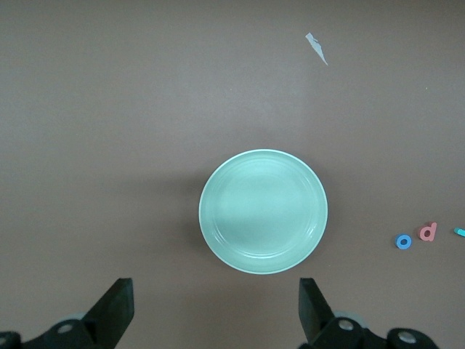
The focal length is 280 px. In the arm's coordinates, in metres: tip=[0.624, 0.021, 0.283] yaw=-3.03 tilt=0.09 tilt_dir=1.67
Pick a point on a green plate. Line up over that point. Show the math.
Green plate: at (264, 205)
Spot straight below the gripper: (228, 185)
Gap right in the picture ≈ 0.056 m
Gap up in the picture ≈ -0.033 m
Picture right, in the arm's axes = (cos(yaw), sin(yaw)) = (cos(-3.03), sin(-3.03)) = (-0.994, -0.111)
Picture up, in the arm's axes = (-sin(yaw), cos(yaw)) = (0.111, -0.994)
Move = gap right × picture right + gap up × picture up = 0.056 × (-0.994, -0.111) + (-0.033) × (0.111, -0.994) = (-0.059, 0.027) m
Goal = tip + move = (0.624, 0.021) + (-0.059, 0.027) = (0.565, 0.048) m
Distance to move = √((-0.059)² + 0.027²) = 0.065 m
Lined up before moving (within 0.02 m)? 0.065 ≥ 0.02, so no
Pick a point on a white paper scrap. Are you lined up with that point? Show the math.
White paper scrap: at (312, 40)
Spot straight below the gripper: (228, 185)
Gap right in the picture ≈ 0.133 m
Gap up in the picture ≈ 0.219 m
Picture right, in the arm's axes = (cos(yaw), sin(yaw)) = (cos(-3.03), sin(-3.03)) = (-0.994, -0.111)
Picture up, in the arm's axes = (-sin(yaw), cos(yaw)) = (0.111, -0.994)
Move = gap right × picture right + gap up × picture up = 0.133 × (-0.994, -0.111) + 0.219 × (0.111, -0.994) = (-0.108, -0.232) m
Goal = tip + move = (0.624, 0.021) + (-0.108, -0.232) = (0.516, -0.211) m
Distance to move = √((-0.108)² + (-0.232)²) = 0.256 m
Lined up (within 0.02 m)? 0.256 ≥ 0.02, so no
